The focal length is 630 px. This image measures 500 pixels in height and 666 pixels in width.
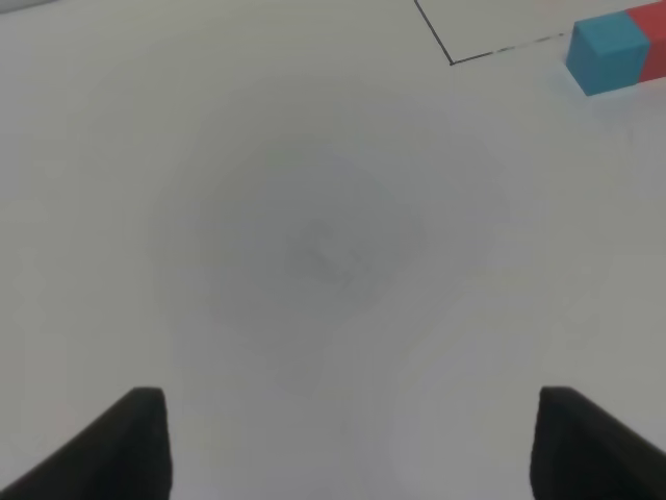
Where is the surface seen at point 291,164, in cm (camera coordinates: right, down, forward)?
(-3.2, -6.1, 42.8)

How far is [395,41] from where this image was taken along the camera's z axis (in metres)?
0.497

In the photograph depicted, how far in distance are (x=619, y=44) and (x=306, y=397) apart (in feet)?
1.016

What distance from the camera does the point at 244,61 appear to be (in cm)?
49.5

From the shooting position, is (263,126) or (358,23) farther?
(358,23)

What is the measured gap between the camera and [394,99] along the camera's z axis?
1.502ft

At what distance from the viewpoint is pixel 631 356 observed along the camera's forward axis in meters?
0.327

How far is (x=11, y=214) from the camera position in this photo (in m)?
0.418

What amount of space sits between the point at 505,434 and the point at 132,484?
5.9cm

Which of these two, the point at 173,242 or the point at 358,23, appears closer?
the point at 173,242

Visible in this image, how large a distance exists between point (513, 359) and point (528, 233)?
0.280 feet

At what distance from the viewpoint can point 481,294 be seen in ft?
1.165

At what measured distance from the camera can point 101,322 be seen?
1.189 ft

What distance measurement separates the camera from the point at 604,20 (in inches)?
17.22

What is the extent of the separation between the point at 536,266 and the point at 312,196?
14.5 centimetres

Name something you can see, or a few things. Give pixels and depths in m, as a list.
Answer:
- teal-blue block (612, 51): 0.421 m

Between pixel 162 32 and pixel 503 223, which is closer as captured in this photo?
pixel 503 223

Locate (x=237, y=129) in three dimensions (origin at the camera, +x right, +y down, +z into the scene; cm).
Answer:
(-7.2, -8.9, 45.2)
